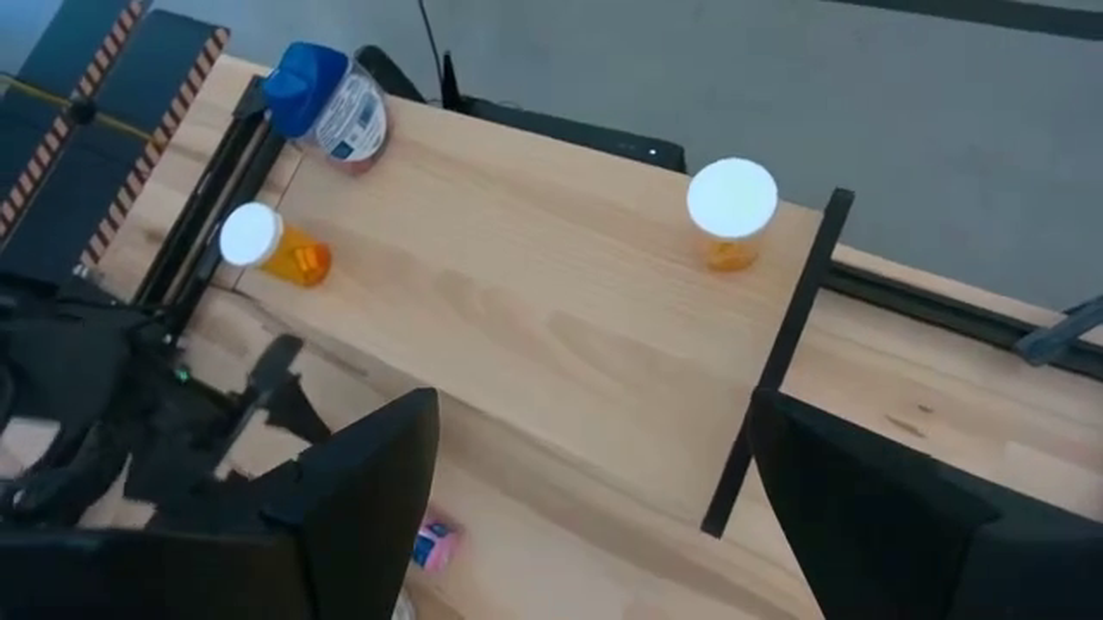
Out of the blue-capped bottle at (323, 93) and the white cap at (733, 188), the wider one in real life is the blue-capped bottle.
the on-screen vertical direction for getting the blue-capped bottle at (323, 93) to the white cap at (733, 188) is down
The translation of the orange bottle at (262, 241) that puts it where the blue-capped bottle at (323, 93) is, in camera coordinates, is 38 millimetres to the right, 100 millimetres up and 4 millimetres forward.
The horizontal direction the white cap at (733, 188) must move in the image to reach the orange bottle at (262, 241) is left.
